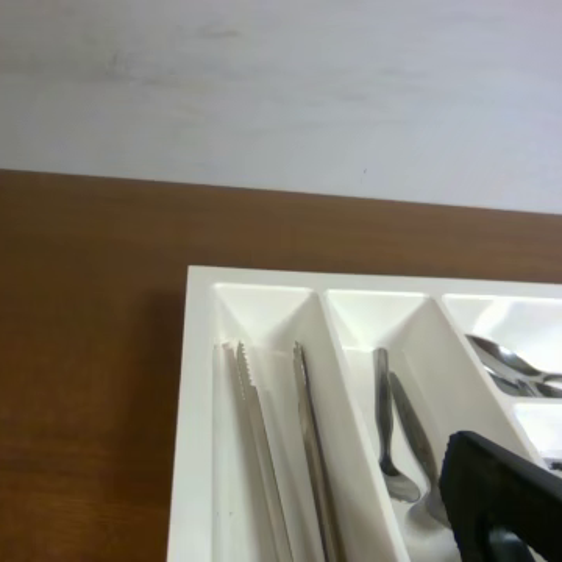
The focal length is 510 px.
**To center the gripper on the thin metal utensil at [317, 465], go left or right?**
I'd say right.

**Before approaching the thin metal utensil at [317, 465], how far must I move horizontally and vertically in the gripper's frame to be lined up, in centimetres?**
The gripper should go 6.3 cm to the right and 14.5 cm down.

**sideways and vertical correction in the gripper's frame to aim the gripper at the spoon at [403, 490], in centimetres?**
The alignment correction needed for the spoon at [403, 490] in gripper coordinates is 10.4 cm to the right and 14.2 cm down.

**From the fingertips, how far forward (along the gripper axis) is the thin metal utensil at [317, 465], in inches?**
Roughly 5.5 in.

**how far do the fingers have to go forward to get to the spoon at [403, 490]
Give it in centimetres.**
Still 11.8 cm.

